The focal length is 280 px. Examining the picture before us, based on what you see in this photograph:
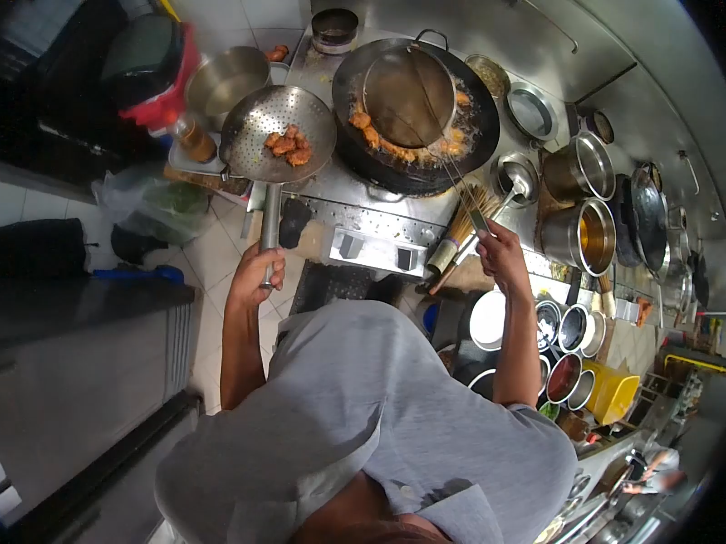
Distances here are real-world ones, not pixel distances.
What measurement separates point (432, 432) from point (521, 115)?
1029 mm

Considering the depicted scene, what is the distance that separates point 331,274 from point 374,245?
0.688 meters

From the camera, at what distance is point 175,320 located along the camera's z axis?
103.1 cm

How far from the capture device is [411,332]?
409mm

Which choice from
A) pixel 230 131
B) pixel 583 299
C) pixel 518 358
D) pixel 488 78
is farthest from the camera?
pixel 583 299

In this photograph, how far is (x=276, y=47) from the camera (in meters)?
0.928

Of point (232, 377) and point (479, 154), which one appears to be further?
point (479, 154)

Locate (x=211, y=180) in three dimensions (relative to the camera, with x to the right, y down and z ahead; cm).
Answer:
(-45.6, -27.5, 72.1)

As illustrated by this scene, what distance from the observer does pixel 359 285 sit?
1.396m

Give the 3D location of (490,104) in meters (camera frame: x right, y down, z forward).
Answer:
(0.373, -0.461, 0.622)

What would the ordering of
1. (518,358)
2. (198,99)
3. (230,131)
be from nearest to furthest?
(518,358) < (230,131) < (198,99)

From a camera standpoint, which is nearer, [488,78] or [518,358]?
[518,358]

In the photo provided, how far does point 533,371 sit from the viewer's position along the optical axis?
39.2 centimetres

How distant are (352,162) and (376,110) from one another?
0.171m

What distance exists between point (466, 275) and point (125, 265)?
5.461ft

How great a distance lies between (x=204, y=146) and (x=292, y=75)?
357 millimetres

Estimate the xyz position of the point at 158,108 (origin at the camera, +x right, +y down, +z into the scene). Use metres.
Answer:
(-0.672, -0.547, 0.621)

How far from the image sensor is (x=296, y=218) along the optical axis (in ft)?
2.366

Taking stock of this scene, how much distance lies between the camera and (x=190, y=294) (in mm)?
1206

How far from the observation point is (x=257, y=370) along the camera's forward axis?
0.456m

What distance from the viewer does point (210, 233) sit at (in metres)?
1.317

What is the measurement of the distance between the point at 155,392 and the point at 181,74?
4.381ft

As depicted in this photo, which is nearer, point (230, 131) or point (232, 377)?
point (232, 377)
